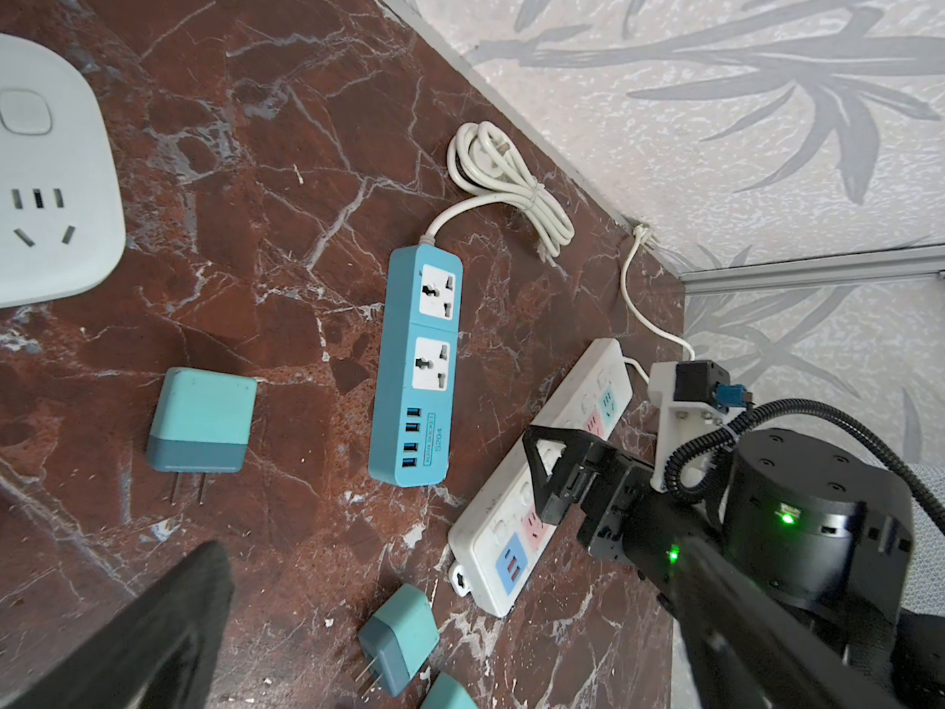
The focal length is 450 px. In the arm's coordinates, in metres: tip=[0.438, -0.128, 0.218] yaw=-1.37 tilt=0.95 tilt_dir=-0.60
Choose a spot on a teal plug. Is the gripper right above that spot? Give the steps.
Teal plug: pixel (201, 420)
Going straight down, the gripper lands at: (182, 461)
Gap right in the picture ≈ 0.007 m
Gap up in the picture ≈ 0.018 m
Picture right, in the arm's axes = (cos(yaw), sin(yaw)) = (cos(-1.37), sin(-1.37)) = (0.199, -0.980)
Picture up, in the arm's axes = (-sin(yaw), cos(yaw)) = (0.980, 0.199)
Move = gap right · picture right + gap up · picture up = 0.007 · (0.199, -0.980) + 0.018 · (0.980, 0.199) = (0.019, -0.003) m
Target = tip + move = (0.438, -0.128) + (0.019, -0.003) = (0.457, -0.131) m
Length of the move = √(0.019² + (-0.003)²) = 0.019 m
Lined up (within 0.02 m)? 0.019 < 0.02, so yes
